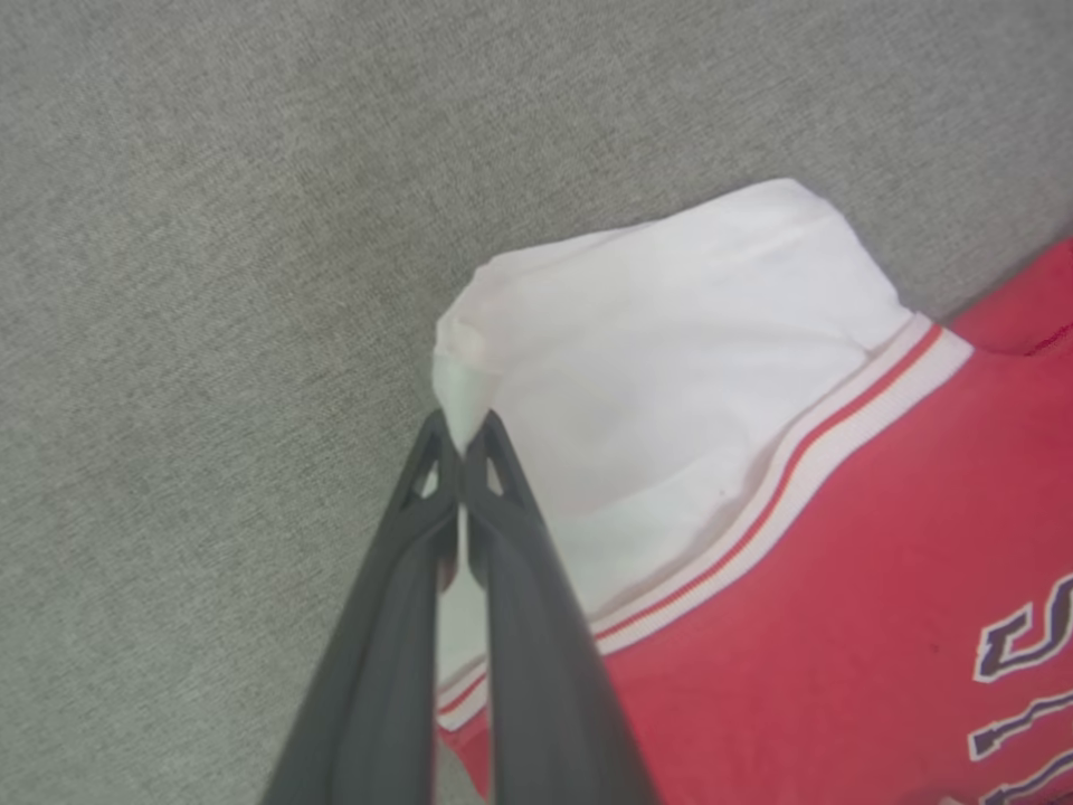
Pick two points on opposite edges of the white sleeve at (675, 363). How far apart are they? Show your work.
Real size ≈ 7.9 cm
Endpoints: (579, 238), (757, 470)
Size in the image = √((757 - 579)² + (470 - 238)²) = 292 px
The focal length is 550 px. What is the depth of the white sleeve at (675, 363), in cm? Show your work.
Distance = focal length · real size / size in the image = 550 · 7.9 / 292 = 14.9 cm
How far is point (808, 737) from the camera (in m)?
0.154
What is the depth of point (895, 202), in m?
0.147
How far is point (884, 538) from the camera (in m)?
0.156
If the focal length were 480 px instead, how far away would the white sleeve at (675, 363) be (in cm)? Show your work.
Distance = focal length · real size / size in the image = 480 · 7.9 / 292 = 13.0 cm
